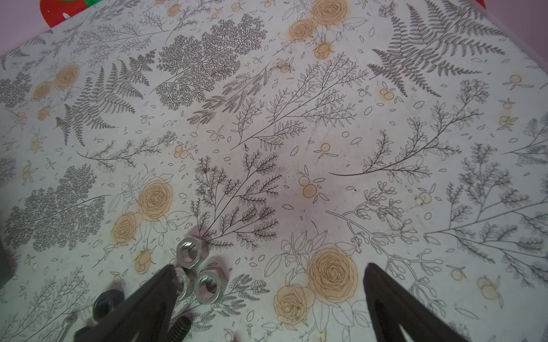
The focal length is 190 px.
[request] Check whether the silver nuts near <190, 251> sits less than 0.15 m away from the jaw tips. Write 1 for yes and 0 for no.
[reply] 1
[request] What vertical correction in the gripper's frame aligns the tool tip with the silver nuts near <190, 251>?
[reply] down: 0.053 m
